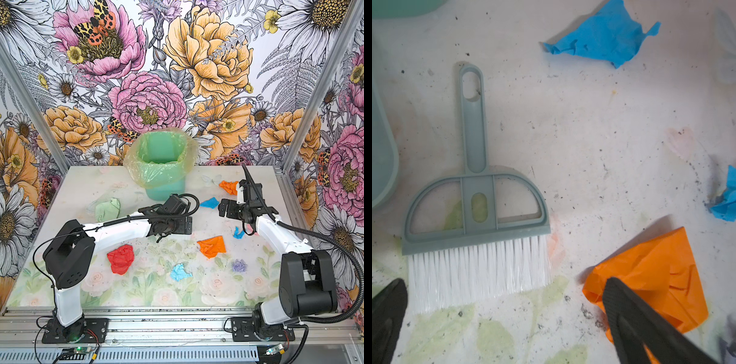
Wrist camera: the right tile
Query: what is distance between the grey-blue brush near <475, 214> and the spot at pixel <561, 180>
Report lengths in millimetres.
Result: About 77 mm.
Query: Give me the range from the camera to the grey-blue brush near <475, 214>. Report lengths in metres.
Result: 0.149 m or so.
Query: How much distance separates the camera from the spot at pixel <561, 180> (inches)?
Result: 7.2 in, roughly.
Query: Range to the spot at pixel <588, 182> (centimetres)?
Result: About 19.3 cm.
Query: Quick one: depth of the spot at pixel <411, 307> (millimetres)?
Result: 127 mm or so.
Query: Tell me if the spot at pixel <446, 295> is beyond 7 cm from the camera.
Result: yes
